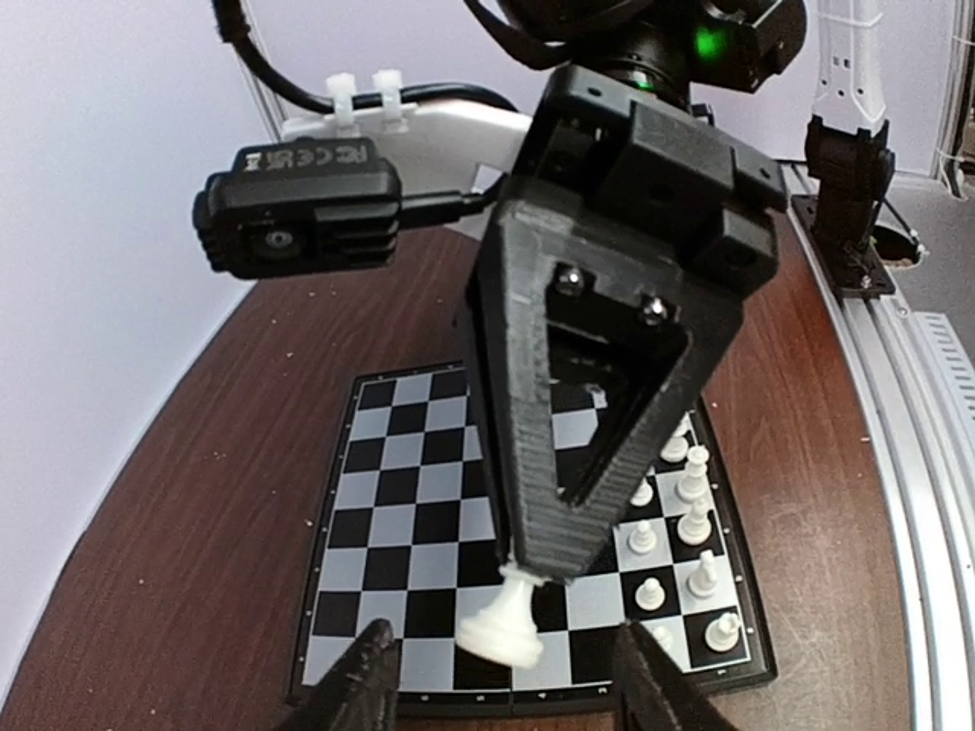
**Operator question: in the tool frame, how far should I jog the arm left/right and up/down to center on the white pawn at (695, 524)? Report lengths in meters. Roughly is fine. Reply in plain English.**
Move 0.11 m to the right and 0.10 m down.

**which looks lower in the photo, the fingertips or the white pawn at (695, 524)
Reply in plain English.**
The fingertips are lower in the photo.

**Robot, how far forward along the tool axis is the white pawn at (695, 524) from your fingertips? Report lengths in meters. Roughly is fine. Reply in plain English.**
0.16 m forward.

